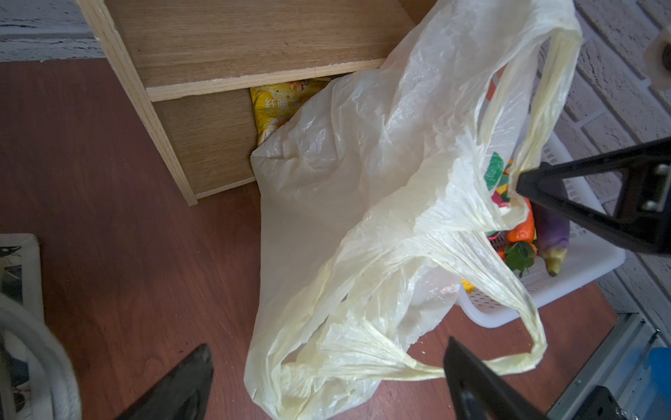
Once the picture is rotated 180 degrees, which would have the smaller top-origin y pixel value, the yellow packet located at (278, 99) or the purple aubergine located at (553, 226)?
the purple aubergine
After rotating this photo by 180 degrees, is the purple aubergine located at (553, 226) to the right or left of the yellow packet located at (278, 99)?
left
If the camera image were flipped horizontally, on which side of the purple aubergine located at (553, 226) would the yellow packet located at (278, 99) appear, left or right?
right
